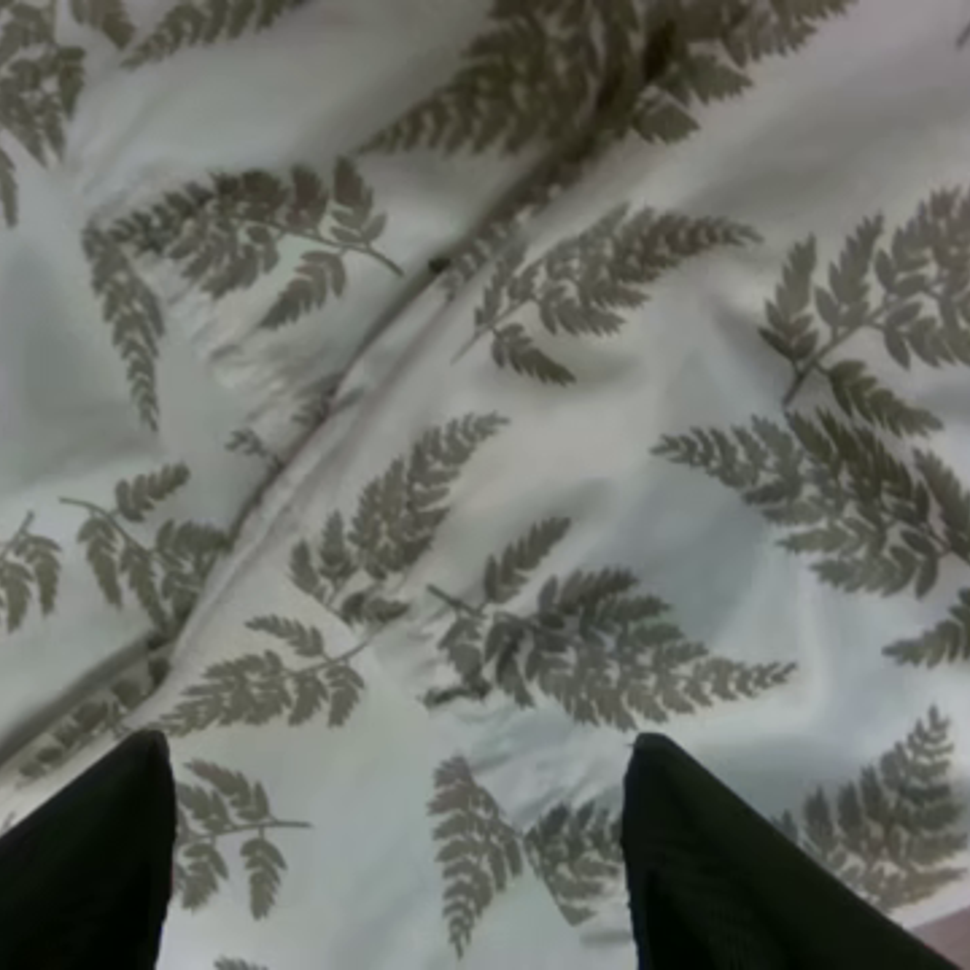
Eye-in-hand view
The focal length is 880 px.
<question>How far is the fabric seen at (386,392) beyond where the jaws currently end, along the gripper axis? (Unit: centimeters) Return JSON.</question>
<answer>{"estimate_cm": 14.9}</answer>
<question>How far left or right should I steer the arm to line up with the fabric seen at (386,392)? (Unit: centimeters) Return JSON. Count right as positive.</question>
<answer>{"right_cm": -0.4}</answer>
